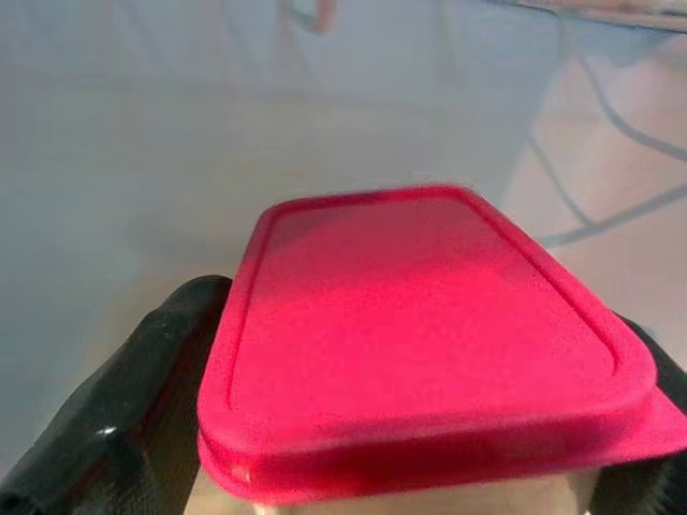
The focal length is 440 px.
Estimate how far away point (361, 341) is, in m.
0.063
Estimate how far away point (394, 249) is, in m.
0.084
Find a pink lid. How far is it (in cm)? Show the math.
Position in the image: (406, 346)
Edge pixels: (208, 361), (613, 314)
Apparent size = sqrt((613 - 208)^2 + (361 - 314)^2) = 408 px
True size: about 5.9 cm
Depth = focal length * true size / apparent size = 440 * 5.9 / 408 = 6.4 cm
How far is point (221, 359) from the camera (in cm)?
6.0
